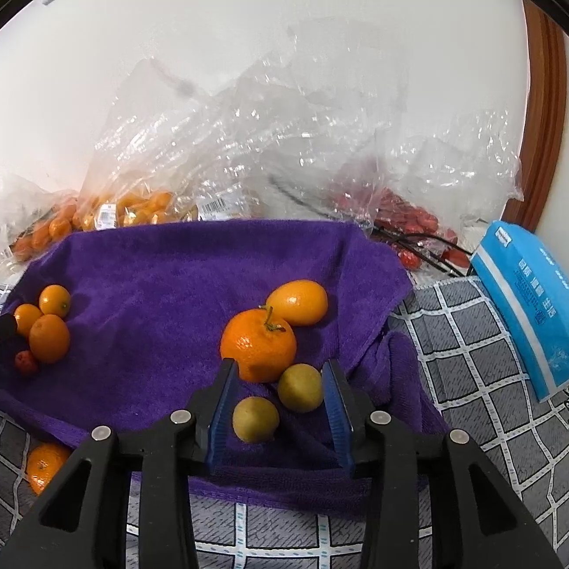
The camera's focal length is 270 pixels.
Teleop here, how wide is the oval kumquat so I can set the jaws?
A: 1.0 in B: 1.6 in
B
Okay, the oval kumquat versus the stemmed mandarin: which one's closer to the camera?
A: the stemmed mandarin B: the oval kumquat
A
